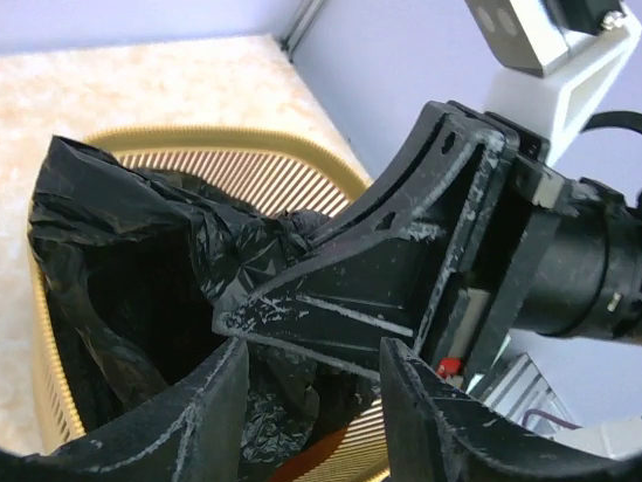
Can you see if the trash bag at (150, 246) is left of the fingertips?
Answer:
Yes.
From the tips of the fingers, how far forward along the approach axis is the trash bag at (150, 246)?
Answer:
62 mm.
